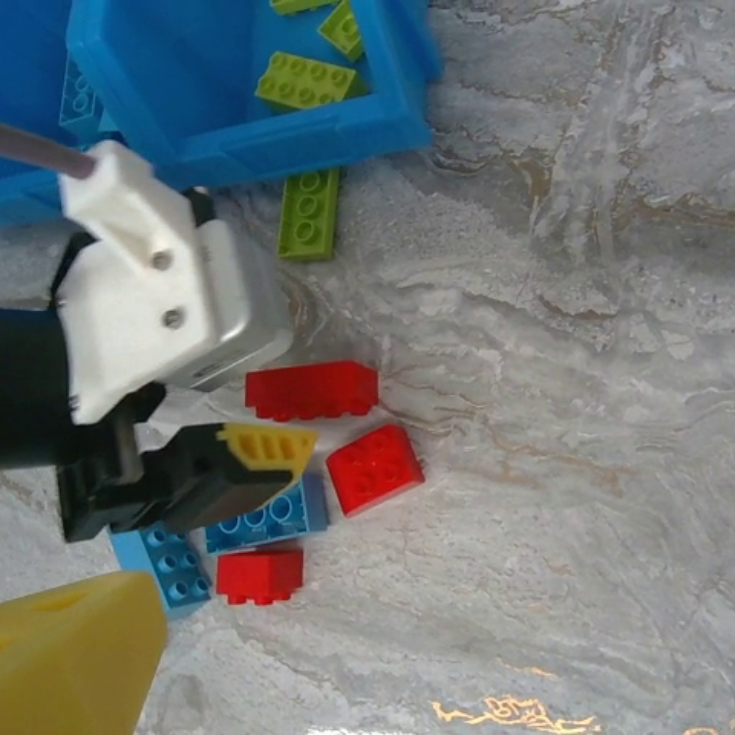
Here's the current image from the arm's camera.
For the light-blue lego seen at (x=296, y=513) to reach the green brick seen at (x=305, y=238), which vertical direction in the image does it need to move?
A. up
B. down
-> A.
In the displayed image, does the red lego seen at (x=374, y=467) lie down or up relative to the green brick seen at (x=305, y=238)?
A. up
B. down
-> B.
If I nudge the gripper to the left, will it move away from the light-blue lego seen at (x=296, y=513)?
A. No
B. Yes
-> A.
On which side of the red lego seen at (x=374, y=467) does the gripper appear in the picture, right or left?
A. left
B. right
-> B.
